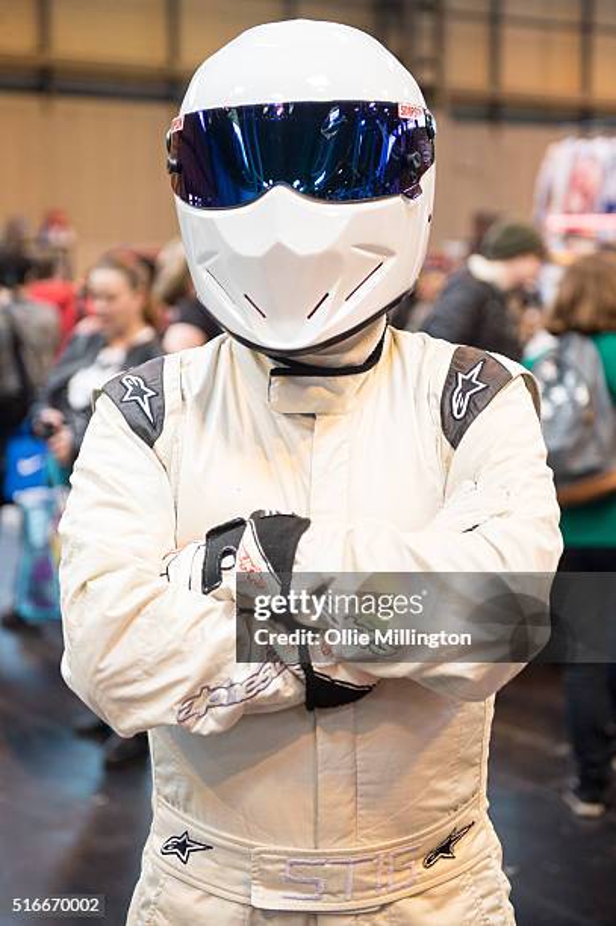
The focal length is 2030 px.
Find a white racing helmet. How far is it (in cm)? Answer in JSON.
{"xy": [303, 183], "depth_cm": 198.8}
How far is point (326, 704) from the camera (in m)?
2.01
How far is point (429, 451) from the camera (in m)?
2.08
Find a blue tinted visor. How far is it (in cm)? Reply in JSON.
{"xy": [300, 152], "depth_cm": 198.8}
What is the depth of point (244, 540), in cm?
194.9
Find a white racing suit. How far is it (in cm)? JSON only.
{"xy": [252, 724], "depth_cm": 205.6}
